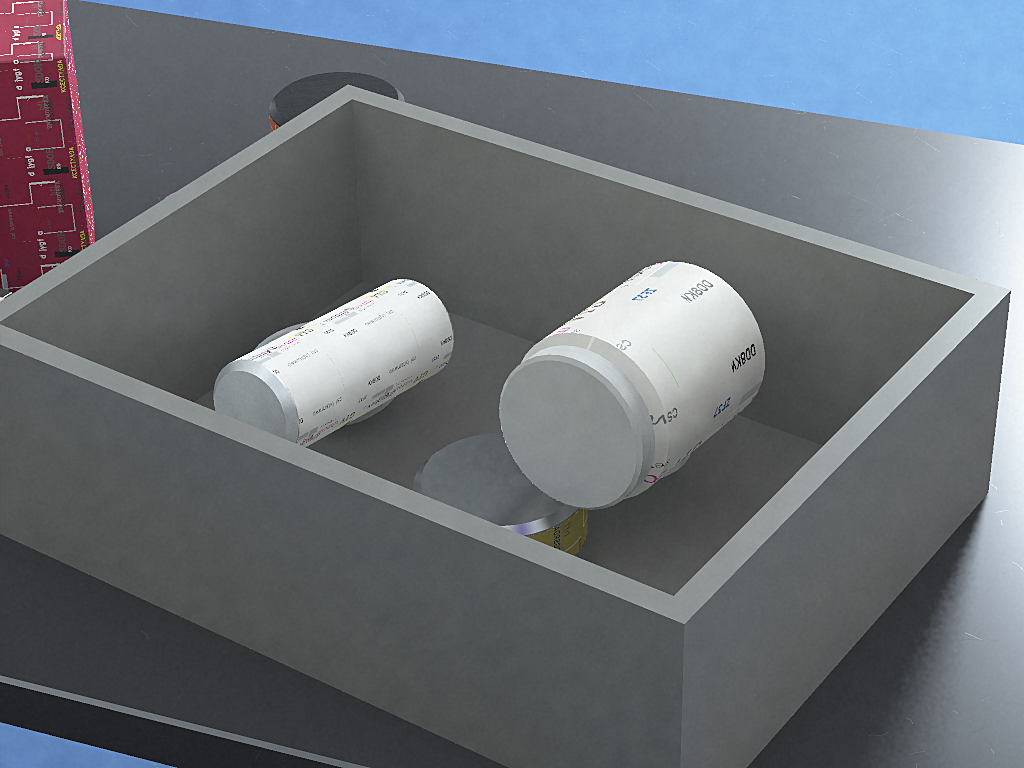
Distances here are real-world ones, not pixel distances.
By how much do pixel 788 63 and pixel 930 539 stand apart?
6.426ft

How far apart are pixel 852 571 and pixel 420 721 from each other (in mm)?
206

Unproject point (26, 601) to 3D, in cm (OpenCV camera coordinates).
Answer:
(-23.3, 10.4, 118.1)

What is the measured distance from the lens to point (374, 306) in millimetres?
1234

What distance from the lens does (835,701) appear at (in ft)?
3.647

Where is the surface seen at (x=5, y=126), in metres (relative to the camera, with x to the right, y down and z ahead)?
(-0.276, -0.140, 1.341)

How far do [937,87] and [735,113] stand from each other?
1.495 m

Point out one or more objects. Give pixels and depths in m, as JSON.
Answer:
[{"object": "jar", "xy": [632, 385], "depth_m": 1.119}]

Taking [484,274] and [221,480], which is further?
[484,274]

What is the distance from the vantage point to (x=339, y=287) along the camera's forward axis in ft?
4.588

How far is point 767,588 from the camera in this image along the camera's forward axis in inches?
40.64

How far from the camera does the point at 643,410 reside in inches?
44.04

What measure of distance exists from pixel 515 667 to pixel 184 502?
0.184m

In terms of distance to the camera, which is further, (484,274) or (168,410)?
(484,274)

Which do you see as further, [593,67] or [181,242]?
[593,67]

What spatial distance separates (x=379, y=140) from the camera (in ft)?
4.444

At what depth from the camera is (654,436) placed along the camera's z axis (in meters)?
1.125

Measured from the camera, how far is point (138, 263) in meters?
1.240
